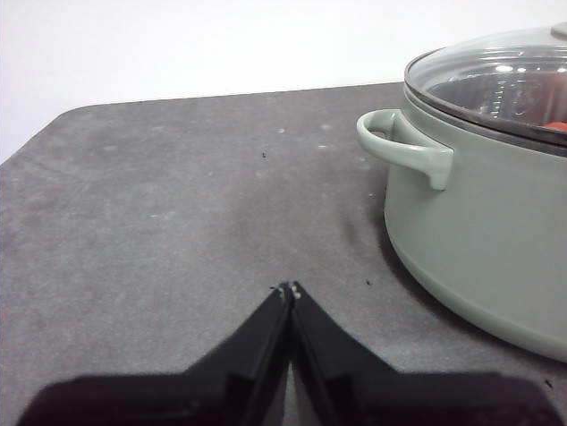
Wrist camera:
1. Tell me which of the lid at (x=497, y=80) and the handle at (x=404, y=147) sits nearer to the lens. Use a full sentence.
Comparing how far the lid at (x=497, y=80) and the handle at (x=404, y=147) are from the camera, the nearer is the handle.
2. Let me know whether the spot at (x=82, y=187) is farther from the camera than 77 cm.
No
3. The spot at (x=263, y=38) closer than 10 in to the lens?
No
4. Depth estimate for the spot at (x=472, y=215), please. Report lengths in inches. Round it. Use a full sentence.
Relative to the camera, the spot at (x=472, y=215) sits at a depth of 9 in.
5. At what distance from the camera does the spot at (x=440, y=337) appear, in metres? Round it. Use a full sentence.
The distance between the lens and the spot at (x=440, y=337) is 0.26 m.
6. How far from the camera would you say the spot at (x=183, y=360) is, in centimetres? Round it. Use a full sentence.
The estimated depth of the spot at (x=183, y=360) from the camera is 26 cm.
